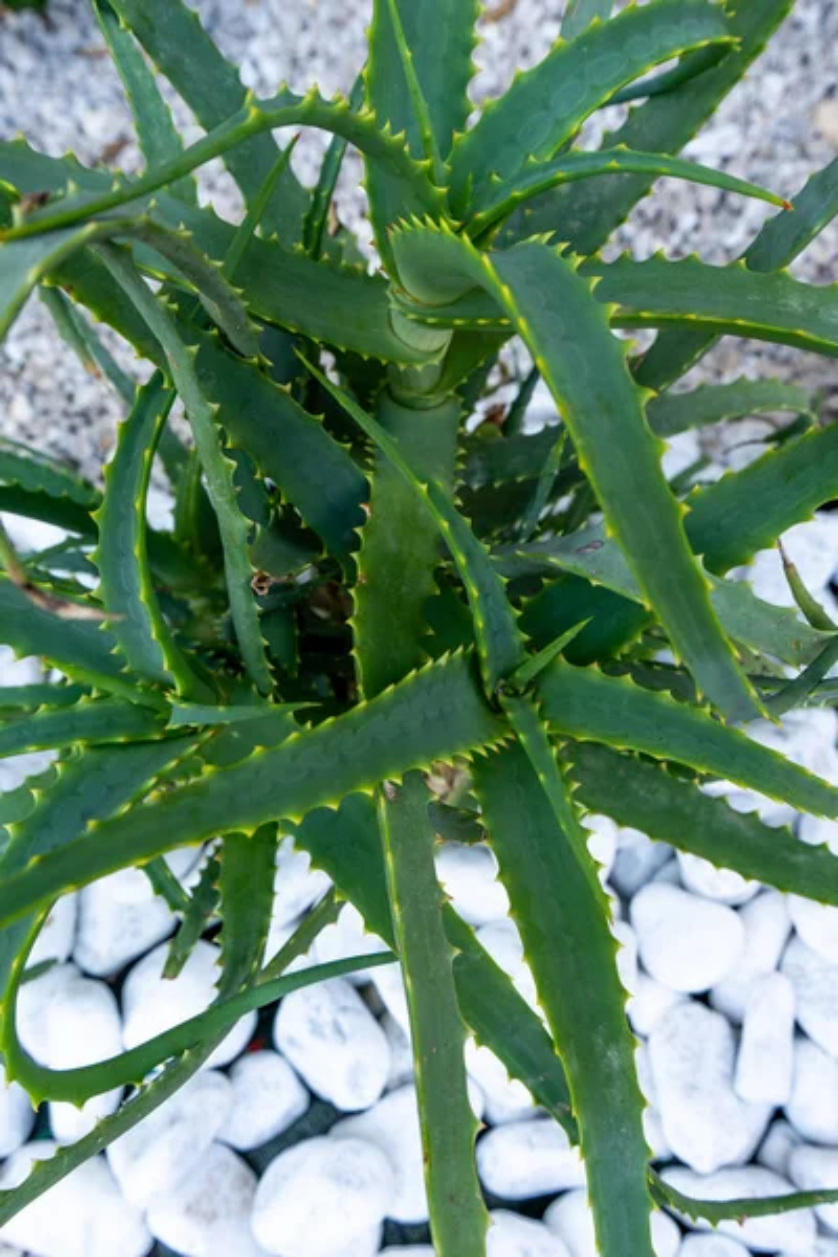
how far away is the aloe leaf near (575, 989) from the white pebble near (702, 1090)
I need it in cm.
24.0 cm
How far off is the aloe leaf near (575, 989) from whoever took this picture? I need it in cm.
49.7 cm
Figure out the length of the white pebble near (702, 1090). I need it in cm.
6.9 cm
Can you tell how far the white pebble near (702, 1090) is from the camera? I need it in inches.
27.9 in
